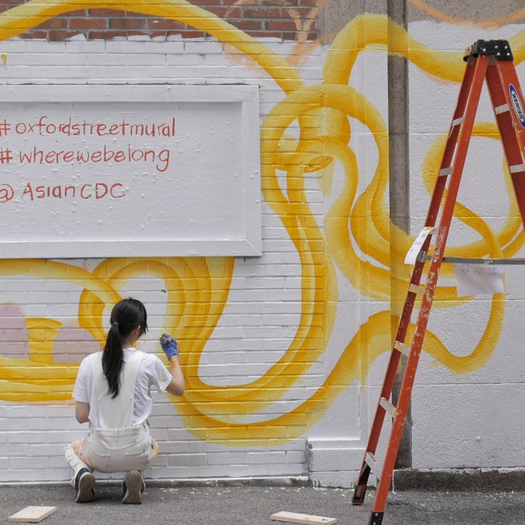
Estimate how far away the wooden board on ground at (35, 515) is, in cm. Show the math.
Opposite edges: (8, 520), (56, 508)
Real size ≈ 24.4 cm
Size in the image = √((56 - 8)² + (520 - 508)²) = 49 px
Focal length ≈ 870 px
Depth = focal length × real size / size in the image = 870 × 24.4 / 49 = 433.2 cm
